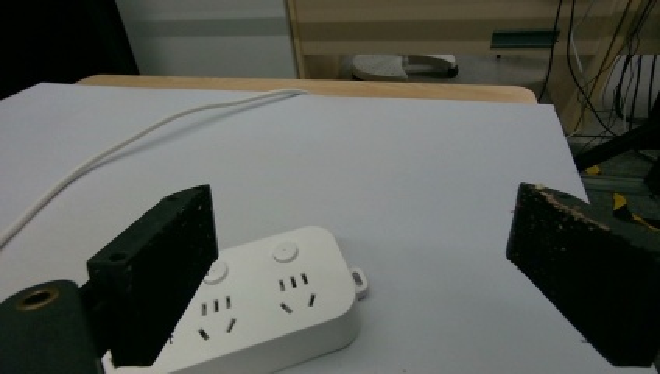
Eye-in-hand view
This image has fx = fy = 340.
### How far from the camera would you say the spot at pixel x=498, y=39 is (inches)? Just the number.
47.2

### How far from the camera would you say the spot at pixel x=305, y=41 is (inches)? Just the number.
55.0

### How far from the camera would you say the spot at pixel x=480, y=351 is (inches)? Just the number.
6.9

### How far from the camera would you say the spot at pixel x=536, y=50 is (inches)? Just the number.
46.5

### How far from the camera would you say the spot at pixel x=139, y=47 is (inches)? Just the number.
54.8

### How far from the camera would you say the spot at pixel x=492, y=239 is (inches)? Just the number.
9.2

